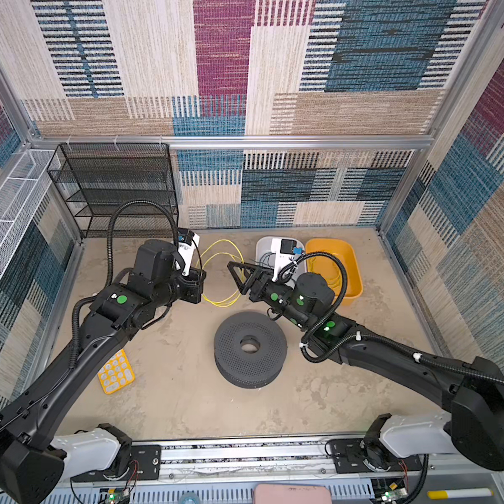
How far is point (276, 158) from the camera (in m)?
1.058
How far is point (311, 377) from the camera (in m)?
0.872
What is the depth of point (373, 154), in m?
1.052
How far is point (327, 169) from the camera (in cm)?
109.6
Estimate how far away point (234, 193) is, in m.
1.159
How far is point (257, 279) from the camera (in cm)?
64.9
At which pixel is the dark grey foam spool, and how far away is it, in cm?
(250, 370), 81.9 cm
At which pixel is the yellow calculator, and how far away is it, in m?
(118, 373), 0.867 m
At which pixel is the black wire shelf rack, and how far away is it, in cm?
(92, 182), 110.1 cm
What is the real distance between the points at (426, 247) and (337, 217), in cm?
32.9
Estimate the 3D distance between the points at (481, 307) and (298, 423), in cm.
55.5
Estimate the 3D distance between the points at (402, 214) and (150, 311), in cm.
104.0
